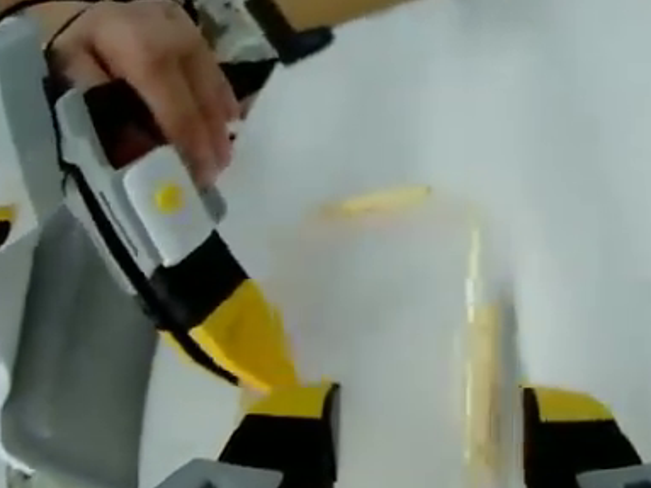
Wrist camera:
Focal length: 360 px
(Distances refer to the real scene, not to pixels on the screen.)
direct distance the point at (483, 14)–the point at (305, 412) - 440 mm
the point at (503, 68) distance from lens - 267 mm
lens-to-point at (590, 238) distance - 163 mm
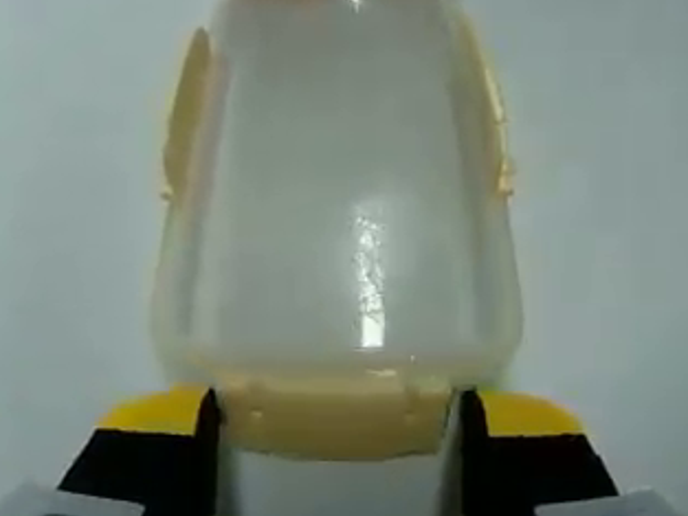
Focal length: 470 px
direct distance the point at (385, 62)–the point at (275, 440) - 138 mm
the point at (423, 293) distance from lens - 138 mm
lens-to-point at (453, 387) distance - 129 mm
